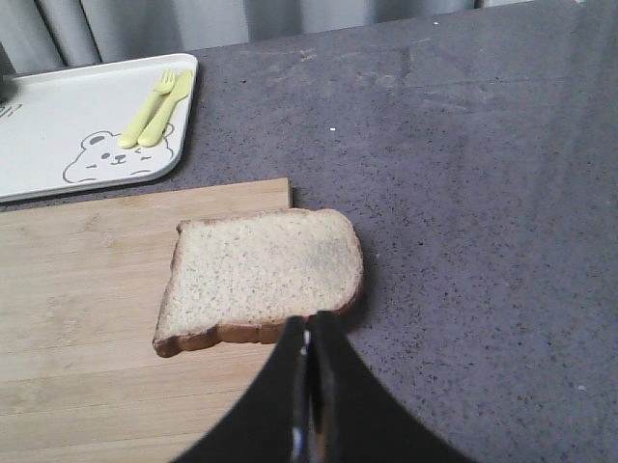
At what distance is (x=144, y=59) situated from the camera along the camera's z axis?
0.650 m

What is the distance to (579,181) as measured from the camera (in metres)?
0.399

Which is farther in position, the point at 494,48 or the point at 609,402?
the point at 494,48

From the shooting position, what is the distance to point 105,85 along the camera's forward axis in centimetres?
63.0

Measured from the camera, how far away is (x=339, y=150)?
0.473 meters

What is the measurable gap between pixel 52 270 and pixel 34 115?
0.309 m

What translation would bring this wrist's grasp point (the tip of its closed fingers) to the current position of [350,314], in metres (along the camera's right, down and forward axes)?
(0.028, 0.035, 0.219)

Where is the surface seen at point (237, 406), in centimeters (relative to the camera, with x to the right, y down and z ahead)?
(-1.1, 3.0, 7.7)

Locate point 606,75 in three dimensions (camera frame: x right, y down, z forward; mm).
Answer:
(319, -153, 508)

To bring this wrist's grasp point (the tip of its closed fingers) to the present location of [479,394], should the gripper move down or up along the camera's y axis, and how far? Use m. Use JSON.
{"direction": "down", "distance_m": 0.071}

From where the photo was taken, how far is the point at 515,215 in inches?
15.01

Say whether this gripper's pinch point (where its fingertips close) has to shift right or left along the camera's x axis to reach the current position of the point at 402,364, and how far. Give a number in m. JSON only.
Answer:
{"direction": "right", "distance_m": 0.058}

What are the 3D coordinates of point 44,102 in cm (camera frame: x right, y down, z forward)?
(-33.5, -15.1, 61.6)

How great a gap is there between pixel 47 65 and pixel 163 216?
0.448m

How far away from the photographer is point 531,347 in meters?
0.300

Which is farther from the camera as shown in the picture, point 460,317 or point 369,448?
point 460,317

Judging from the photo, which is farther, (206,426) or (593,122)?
(593,122)

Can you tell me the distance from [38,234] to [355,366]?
401mm

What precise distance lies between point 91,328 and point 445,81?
0.438m

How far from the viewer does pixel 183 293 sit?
325 millimetres

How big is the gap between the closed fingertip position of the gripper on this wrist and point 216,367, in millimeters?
203

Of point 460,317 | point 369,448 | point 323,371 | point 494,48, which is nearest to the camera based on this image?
point 369,448

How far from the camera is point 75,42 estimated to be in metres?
0.682

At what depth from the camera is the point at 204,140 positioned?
516 millimetres

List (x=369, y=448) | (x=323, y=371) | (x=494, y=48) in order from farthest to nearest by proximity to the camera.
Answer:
1. (x=494, y=48)
2. (x=323, y=371)
3. (x=369, y=448)

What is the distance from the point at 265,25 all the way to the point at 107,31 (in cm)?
22.3

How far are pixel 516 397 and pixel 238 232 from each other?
213 mm
